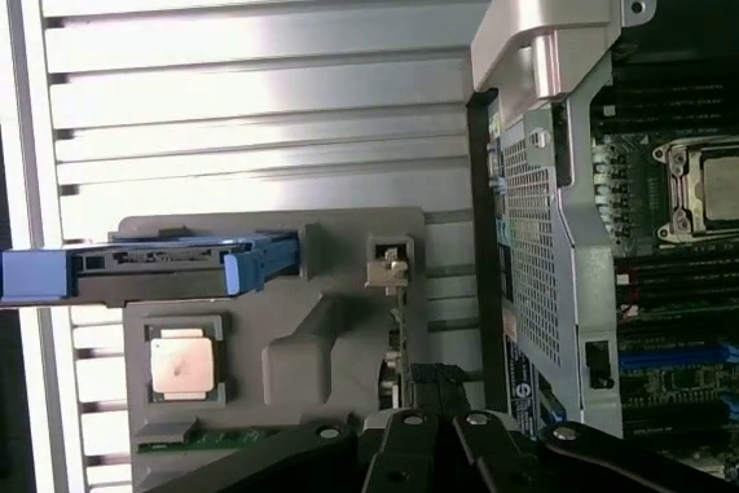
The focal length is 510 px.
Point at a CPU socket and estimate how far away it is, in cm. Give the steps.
Pixel: (726, 177)
Opposite edges: (721, 137), (728, 239)
Apparent size = sqrt((728 - 721)^2 + (239 - 137)^2) = 102 px
True size: about 7.2 cm
Distance = focal length * true size / apparent size = 510 * 7.2 / 102 = 36.0 cm
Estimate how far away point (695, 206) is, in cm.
35.4
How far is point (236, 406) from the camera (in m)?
0.366
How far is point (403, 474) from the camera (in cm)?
8.4
